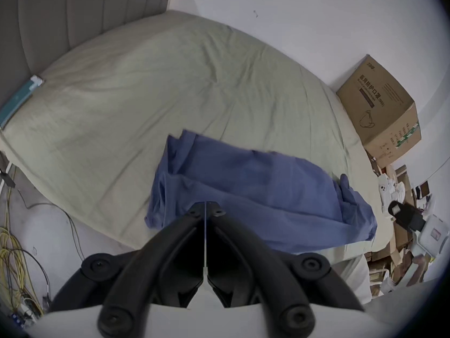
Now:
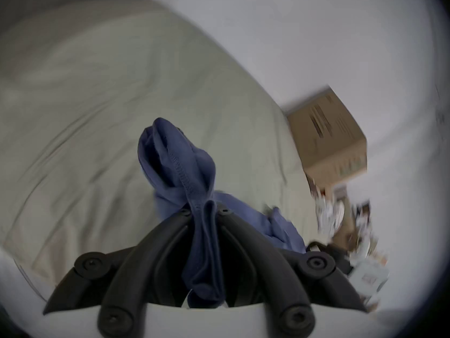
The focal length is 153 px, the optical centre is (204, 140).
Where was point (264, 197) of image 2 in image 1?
[331, 167]
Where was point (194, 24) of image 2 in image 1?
[229, 23]
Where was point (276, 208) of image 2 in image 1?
[344, 176]
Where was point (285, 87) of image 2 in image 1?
[329, 65]
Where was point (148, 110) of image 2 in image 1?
[220, 95]
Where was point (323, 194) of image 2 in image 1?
[384, 172]
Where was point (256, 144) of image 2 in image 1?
[316, 119]
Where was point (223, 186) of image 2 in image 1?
[296, 153]
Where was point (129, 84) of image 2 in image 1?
[199, 77]
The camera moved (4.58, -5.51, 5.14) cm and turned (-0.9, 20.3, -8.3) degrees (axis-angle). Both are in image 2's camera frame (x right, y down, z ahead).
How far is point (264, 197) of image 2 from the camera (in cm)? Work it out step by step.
Same point in image 1: (331, 167)
Lens distortion: too large to triangulate
Depth by eye ~ 42.3 cm
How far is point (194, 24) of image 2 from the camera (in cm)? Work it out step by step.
Same point in image 1: (229, 23)
Lens distortion: too large to triangulate
Depth by eye ~ 81.2 cm
